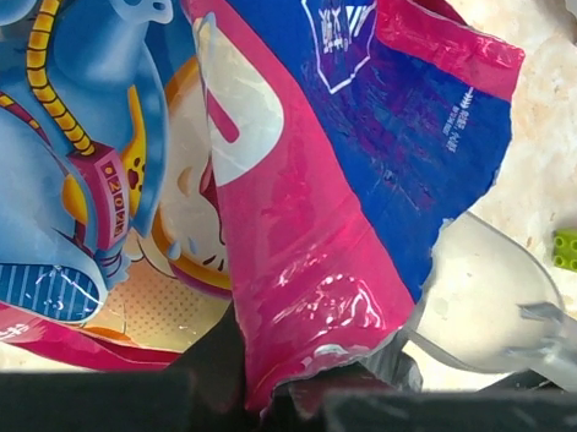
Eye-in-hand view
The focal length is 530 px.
<question>Tell me the distance from the viewpoint to the kibble bag at 47,109. [inches]</question>
<answer>4.8 in.</answer>
<question>Relative to the camera, is the spot at 282,134 farther off than the spot at 25,296?</question>
<answer>No.</answer>
<question>Give me the range from the camera to the spot at 565,266. [inches]</question>
<answer>17.4 in.</answer>
<question>What's the spatial distance between the spot at 330,190 and the kibble bag at 47,109? [inches]</question>
<answer>2.8 in.</answer>
